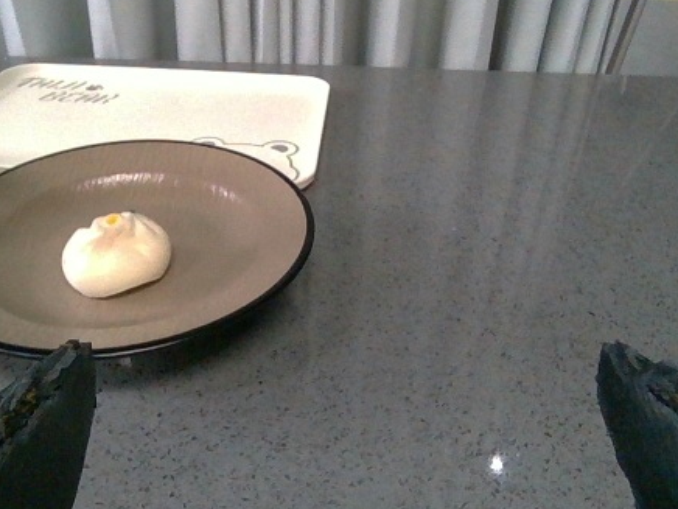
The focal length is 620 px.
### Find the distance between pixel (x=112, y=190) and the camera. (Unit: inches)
Around 16 inches.

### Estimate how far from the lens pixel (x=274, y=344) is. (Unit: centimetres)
Roughly 34 centimetres.

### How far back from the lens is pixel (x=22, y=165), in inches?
Roughly 16 inches.

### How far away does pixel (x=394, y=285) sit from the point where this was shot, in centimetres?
I'd estimate 40 centimetres.

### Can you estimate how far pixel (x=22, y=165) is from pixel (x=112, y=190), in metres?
Close to 0.06 metres.

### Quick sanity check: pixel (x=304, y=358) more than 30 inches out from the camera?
No

